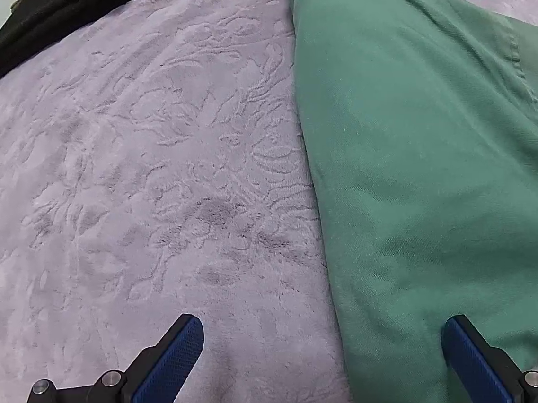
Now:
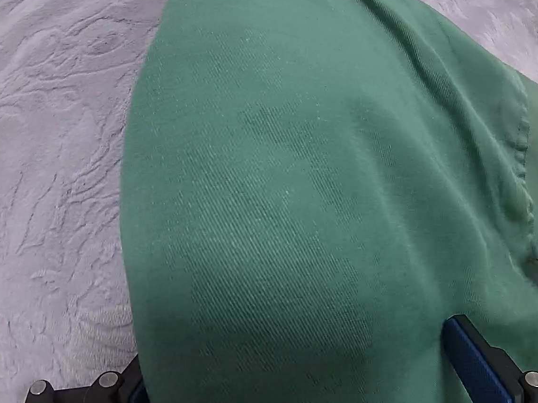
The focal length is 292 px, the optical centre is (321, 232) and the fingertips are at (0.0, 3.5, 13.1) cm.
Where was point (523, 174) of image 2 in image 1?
[522, 76]
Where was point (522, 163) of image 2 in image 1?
[519, 69]
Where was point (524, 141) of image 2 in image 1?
[516, 55]
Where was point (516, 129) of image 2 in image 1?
[509, 49]
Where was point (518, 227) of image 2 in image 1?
[526, 103]
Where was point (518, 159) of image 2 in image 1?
[516, 67]
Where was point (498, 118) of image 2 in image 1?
[494, 43]
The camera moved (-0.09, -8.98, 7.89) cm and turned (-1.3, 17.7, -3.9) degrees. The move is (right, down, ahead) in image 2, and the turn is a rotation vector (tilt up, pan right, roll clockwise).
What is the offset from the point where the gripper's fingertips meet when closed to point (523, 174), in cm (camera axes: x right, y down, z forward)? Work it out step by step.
Same point in image 1: (522, 76)
Lens distortion: too large to triangulate
Depth by eye ≈ 15.1 cm
Right of the camera ≈ 12.8 cm
Down from the camera ≈ -3.7 cm
Offset = (right, down, depth) - fingertips = (12.8, -3.7, 15.1) - (0.0, 3.5, 13.1) = (12.8, -7.2, 2.0) cm
Between the fingers? no
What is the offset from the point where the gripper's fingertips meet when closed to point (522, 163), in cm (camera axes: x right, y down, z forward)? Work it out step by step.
Same point in image 1: (519, 69)
Lens distortion: too large to triangulate
Depth by eye ≈ 15.2 cm
Right of the camera ≈ 12.9 cm
Down from the camera ≈ -4.4 cm
Offset = (right, down, depth) - fingertips = (12.9, -4.4, 15.2) - (0.0, 3.5, 13.1) = (12.9, -7.9, 2.1) cm
Between the fingers? no
